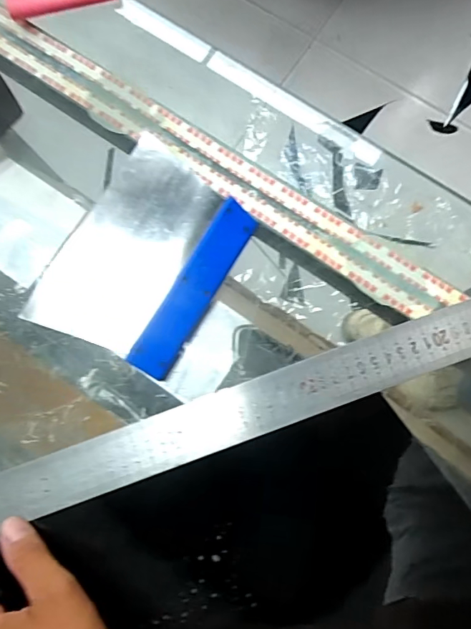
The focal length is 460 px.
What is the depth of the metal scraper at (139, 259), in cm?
33.4
